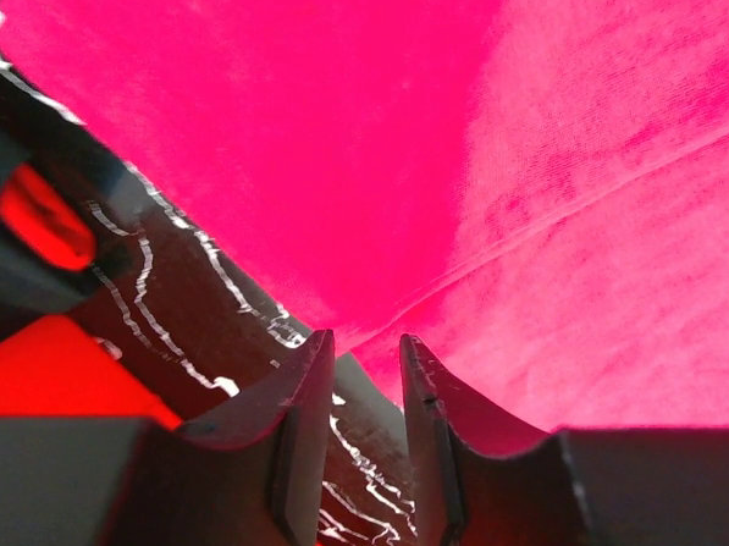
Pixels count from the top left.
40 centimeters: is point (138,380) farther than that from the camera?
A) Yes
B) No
B)
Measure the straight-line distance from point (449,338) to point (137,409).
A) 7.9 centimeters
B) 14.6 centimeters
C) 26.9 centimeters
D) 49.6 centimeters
B)
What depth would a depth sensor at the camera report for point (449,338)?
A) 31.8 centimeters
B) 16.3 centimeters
B)
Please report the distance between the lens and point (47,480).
3.1 centimeters
